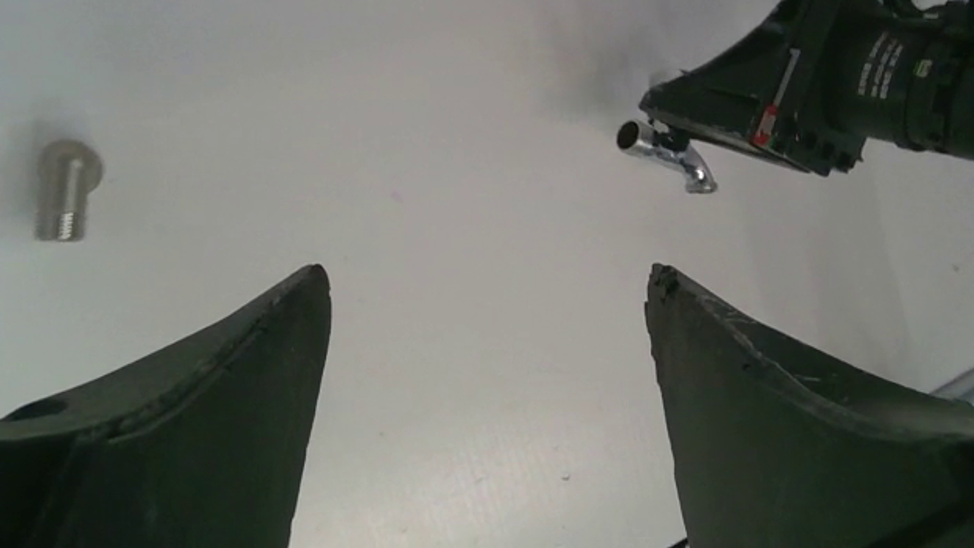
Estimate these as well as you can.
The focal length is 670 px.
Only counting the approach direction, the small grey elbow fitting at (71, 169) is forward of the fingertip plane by 0.12 m.
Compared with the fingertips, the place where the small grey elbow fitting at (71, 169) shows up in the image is higher.
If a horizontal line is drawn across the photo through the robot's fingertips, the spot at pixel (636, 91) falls above it.
